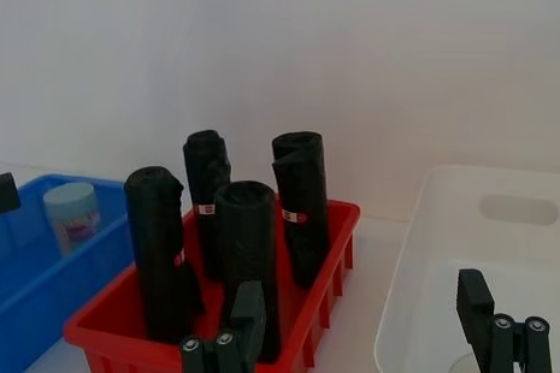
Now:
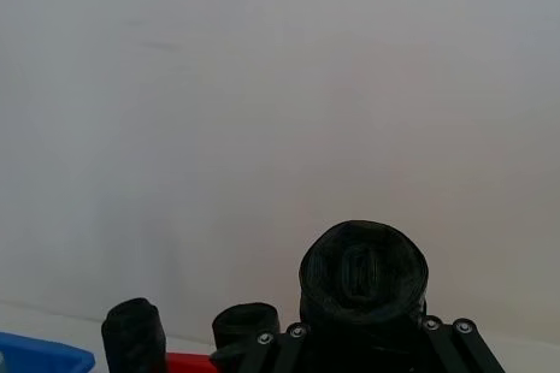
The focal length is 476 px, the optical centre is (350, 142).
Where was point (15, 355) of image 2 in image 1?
[99, 188]
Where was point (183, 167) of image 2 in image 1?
[228, 43]
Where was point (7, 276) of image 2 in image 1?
[67, 147]
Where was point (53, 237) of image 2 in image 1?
[109, 110]
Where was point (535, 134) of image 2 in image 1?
[528, 6]
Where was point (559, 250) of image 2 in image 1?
[542, 106]
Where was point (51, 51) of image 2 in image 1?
out of view
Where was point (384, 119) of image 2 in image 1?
out of view
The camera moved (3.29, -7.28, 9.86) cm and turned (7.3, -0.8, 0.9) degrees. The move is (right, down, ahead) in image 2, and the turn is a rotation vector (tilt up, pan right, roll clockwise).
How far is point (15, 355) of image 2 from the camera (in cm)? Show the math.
Match in image 1: (99, 188)
Lens distortion: small
Without the rotation = (99, 188) rotated by (-7.3, 0.8, -0.9) degrees = (103, 254)
Parallax in y = 254 - 355 = -101 px
Pixels from centre = 254 - 142 = 112 px
Depth = (focal length × move down - pixels from centre × move ahead) / parallax = (476 × (-7.28) - 112 × 9.86) / (-101) = (-3465.28 - 1104.32) / (-101) = -4569.6 / (-101) = 45.2 cm
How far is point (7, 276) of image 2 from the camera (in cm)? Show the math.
Match in image 1: (67, 147)
Lens distortion: small
Without the rotation = (67, 147) rotated by (-7.3, 0.8, -0.9) degrees = (74, 212)
Parallax in x = 74 - 7 = 67 px
Pixels from centre = 74 - 350 = -276 px
Depth = (focal length × move right - pixels from centre × move ahead) / parallax = (476 × 3.29 - (-276) × 9.86) / 67 = (1566.04 - (-2721.36)) / 67 = 4287.4 / 67 = 64.0 cm
